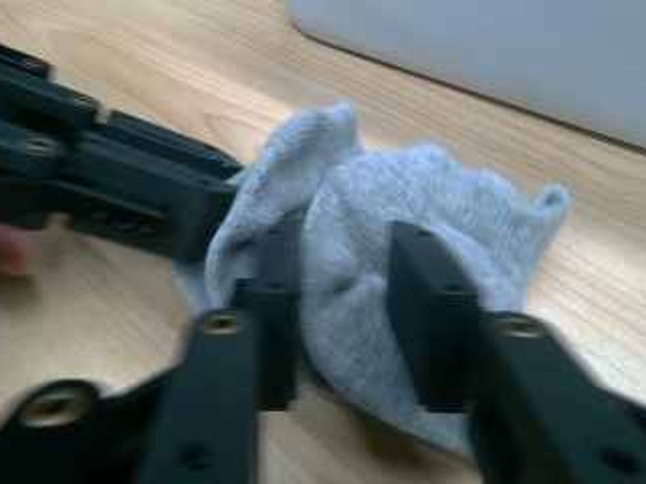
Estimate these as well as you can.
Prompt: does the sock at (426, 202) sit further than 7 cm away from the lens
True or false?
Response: True.

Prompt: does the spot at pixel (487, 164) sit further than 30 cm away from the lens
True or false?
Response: False.

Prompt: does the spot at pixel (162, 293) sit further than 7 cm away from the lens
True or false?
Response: True.

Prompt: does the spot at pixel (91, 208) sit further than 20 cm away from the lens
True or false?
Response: False.

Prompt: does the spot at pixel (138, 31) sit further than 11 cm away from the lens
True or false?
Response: True.

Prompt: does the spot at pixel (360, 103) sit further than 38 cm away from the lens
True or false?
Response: False.

